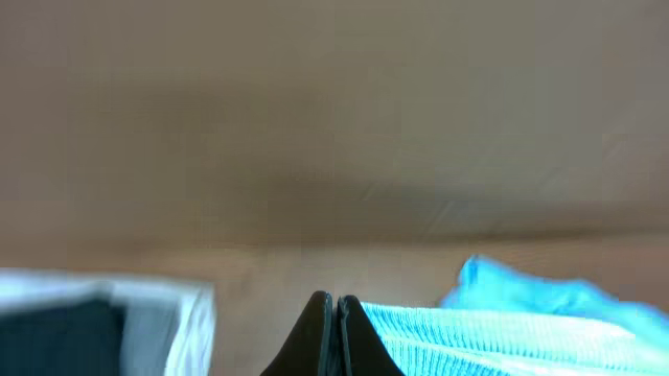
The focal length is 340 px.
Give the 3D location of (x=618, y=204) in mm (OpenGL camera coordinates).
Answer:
(476, -25, -566)

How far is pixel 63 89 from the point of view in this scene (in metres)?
0.271

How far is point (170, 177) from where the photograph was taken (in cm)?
37.6

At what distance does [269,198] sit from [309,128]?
13.3 cm

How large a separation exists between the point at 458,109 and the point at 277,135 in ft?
0.604

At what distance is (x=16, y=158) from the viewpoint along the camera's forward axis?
32.9 cm

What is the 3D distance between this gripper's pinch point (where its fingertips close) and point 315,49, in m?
0.227

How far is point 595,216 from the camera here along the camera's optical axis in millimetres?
593

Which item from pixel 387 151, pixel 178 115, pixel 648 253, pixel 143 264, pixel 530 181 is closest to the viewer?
pixel 178 115

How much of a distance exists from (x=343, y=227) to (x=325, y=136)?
201mm

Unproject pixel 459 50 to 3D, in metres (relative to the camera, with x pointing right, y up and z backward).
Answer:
(0.105, 0.117, -0.286)

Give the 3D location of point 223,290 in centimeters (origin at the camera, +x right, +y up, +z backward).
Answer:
(-17.4, -15.7, -52.2)

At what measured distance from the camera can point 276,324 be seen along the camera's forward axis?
0.504 meters

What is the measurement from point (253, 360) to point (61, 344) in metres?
0.225

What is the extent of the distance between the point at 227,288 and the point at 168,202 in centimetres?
18.1

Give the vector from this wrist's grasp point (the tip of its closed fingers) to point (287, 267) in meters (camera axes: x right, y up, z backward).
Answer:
(-0.078, -0.096, -0.465)

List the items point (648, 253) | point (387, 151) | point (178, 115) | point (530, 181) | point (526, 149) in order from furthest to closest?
point (648, 253) > point (530, 181) > point (526, 149) > point (387, 151) > point (178, 115)

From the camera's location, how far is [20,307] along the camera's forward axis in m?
0.412

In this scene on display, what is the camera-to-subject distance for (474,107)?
342 mm

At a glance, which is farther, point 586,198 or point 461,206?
point 586,198

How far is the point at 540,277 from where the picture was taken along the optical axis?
0.616m

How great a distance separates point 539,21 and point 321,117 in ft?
0.655

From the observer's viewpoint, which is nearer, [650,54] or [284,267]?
[650,54]

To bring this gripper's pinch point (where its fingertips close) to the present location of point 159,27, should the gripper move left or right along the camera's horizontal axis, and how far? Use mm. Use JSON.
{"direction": "left", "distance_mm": 125}

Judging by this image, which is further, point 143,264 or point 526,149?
point 143,264

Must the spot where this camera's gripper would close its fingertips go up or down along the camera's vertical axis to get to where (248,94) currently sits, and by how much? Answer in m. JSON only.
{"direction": "up", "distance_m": 0.117}

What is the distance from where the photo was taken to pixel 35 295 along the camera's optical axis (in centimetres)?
42.9
